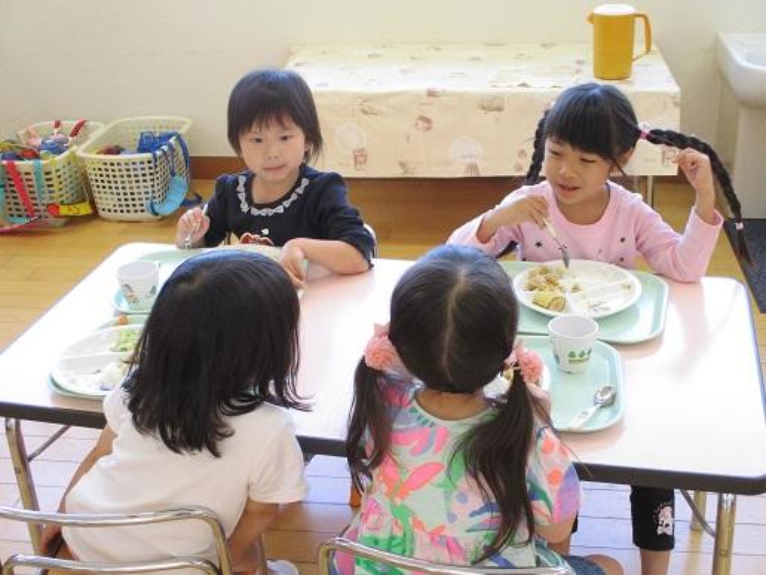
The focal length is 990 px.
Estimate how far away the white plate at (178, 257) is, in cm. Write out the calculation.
Opposite edges: (117, 312), (275, 247)
Physical span ~ 32.2 cm
Apparent span = sqrt((275 - 117)**2 + (312 - 247)**2) = 171 px
Depth = focal length * physical span / apparent span = 990 * 32.2 / 171 = 186.4 cm
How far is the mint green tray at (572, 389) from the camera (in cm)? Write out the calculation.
Opposite edges: (521, 337), (621, 417)
Physical span ~ 18.4 cm
Apparent span = sqrt((621 - 521)**2 + (417 - 337)**2) = 128 px
Depth = focal length * physical span / apparent span = 990 * 18.4 / 128 = 142.3 cm
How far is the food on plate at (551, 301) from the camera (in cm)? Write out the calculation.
Opposite edges: (532, 300), (566, 301)
Physical span ~ 5.7 cm
Apparent span = sqrt((566 - 532)**2 + (301 - 300)**2) = 34 px
Depth = focal length * physical span / apparent span = 990 * 5.7 / 34 = 166.0 cm
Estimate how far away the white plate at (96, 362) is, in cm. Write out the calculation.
Opposite edges: (52, 385), (142, 325)
Physical span ~ 16.6 cm
Apparent span = sqrt((142 - 52)**2 + (385 - 325)**2) = 108 px
Depth = focal length * physical span / apparent span = 990 * 16.6 / 108 = 152.2 cm
